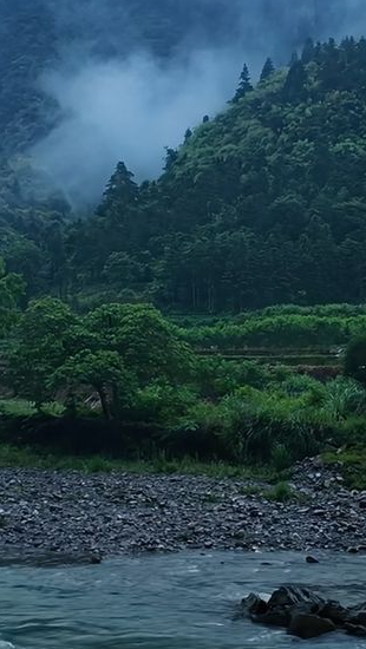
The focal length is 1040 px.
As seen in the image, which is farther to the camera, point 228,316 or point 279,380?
point 228,316

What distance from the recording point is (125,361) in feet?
107

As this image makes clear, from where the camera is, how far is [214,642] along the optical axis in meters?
14.0

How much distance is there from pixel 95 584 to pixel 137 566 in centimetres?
151

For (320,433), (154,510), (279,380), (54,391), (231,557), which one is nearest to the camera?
(231,557)

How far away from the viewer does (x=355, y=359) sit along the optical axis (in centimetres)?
3504

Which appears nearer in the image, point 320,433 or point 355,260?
point 320,433

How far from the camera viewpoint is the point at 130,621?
15175mm

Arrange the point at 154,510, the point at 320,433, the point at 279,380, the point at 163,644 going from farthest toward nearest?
1. the point at 279,380
2. the point at 320,433
3. the point at 154,510
4. the point at 163,644

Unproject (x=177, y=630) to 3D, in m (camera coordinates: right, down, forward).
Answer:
(-0.06, 4.18, 14.71)

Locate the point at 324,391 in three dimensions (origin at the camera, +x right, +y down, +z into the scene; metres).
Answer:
(4.45, 2.09, 32.95)

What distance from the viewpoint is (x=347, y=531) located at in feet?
69.4

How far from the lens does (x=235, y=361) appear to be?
46.4 meters

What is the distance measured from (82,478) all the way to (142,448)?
10.4 ft

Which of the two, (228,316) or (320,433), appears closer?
(320,433)

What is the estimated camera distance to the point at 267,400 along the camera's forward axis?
106 feet

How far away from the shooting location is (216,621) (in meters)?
15.1

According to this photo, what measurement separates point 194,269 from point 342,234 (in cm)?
1181

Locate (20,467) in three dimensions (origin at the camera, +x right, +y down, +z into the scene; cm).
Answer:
(-468, 411, 3078)

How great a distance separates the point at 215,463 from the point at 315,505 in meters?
6.19

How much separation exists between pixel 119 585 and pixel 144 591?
596 millimetres

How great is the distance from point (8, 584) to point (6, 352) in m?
37.1

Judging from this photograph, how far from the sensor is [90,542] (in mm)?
20666
